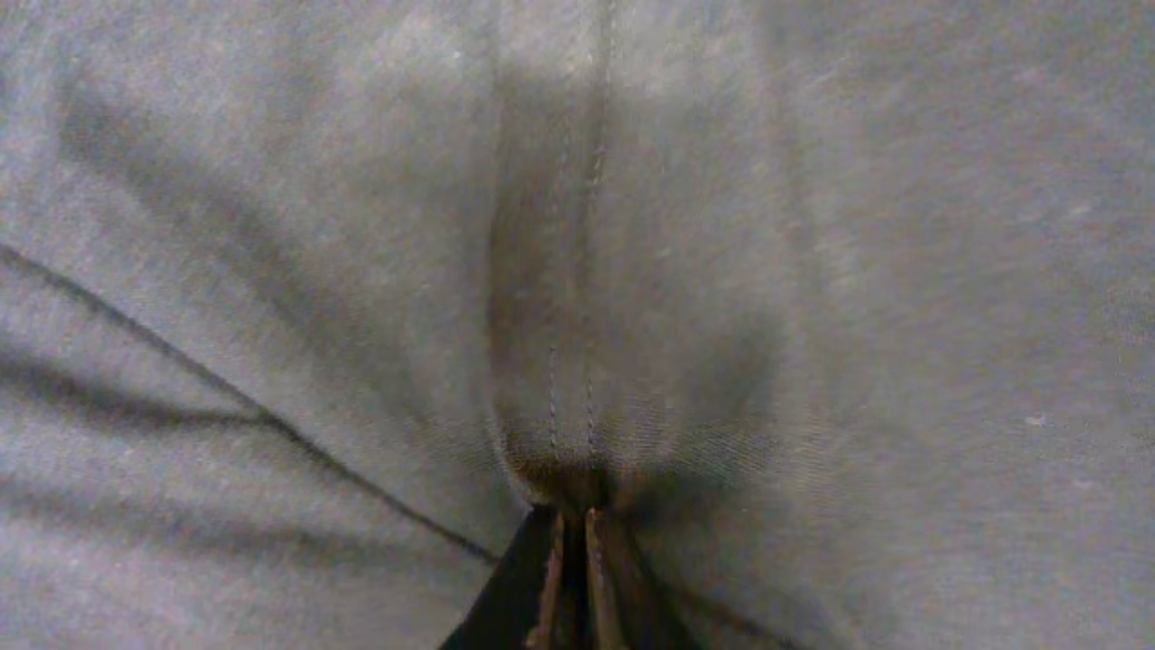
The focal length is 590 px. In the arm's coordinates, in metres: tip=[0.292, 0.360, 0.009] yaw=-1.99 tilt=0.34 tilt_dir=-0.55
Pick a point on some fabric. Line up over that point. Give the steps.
Fabric: at (439, 244)
Spot straight below the gripper: (568, 509)
Offset right in the image ~ -0.022 m
Offset up in the image ~ 0.048 m
Image right, in the arm's axes = (cos(yaw), sin(yaw)) = (cos(-1.99), sin(-1.99)) = (-0.407, -0.913)
Image up, in the arm's axes = (-sin(yaw), cos(yaw)) = (0.913, -0.407)
Move = offset right * image right + offset up * image up = -0.022 * (-0.407, -0.913) + 0.048 * (0.913, -0.407) = (0.053, 0.001) m
Goal = tip + move = (0.292, 0.360) + (0.053, 0.001) = (0.345, 0.361) m
Length of the move = sqrt(0.053**2 + 0.001**2) = 0.053 m
Lined up to begin with (within 0.02 m)? 0.053 >= 0.02, so no
